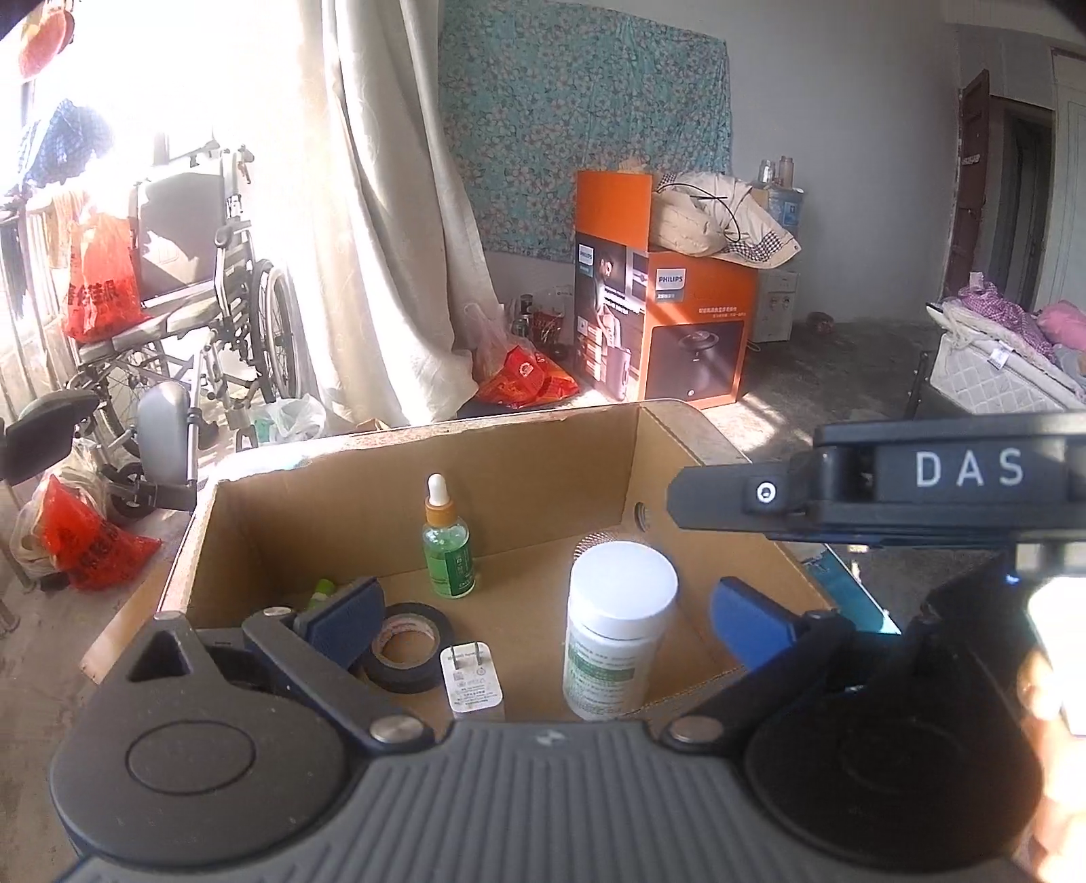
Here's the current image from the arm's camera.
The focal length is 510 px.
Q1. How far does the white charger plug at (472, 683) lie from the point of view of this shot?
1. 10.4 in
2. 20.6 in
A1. 1

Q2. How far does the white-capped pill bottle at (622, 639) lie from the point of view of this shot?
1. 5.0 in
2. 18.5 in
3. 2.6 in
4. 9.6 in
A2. 4

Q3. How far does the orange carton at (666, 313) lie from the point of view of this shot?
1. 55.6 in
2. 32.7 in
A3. 1

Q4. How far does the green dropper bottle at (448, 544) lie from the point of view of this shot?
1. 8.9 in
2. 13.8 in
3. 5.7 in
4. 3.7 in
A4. 2

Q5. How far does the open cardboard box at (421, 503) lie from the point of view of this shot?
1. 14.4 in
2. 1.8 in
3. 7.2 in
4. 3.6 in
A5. 1

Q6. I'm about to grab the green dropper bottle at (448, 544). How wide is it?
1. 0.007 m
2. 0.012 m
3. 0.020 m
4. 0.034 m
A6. 4

